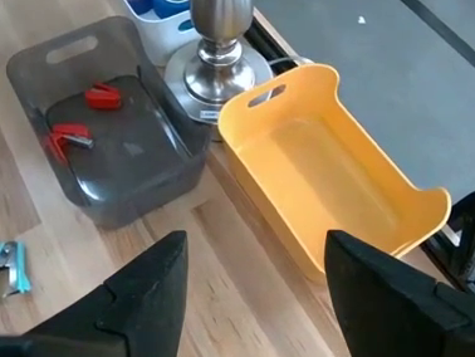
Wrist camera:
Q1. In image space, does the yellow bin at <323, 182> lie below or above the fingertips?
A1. The yellow bin at <323, 182> appears above the fingertips in the image.

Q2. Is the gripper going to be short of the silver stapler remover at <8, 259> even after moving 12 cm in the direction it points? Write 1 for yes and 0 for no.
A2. 1

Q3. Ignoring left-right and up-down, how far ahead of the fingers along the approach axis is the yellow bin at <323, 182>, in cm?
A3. The yellow bin at <323, 182> lies ahead of the gripper tips, along the gripper axis, by 31.6 cm.

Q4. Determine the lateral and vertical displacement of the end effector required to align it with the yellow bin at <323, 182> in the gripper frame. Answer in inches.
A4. Aligning the claw with the yellow bin at <323, 182> in the gripper's own frame takes 3.8 in to the right and 4.2 in down.

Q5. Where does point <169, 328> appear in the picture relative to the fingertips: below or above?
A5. In the picture, point <169, 328> is below the fingertips.

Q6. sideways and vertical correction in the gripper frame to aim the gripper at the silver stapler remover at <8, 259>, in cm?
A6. The alignment correction needed for the silver stapler remover at <8, 259> in the gripper frame is 21.4 cm to the left and 15.0 cm down.

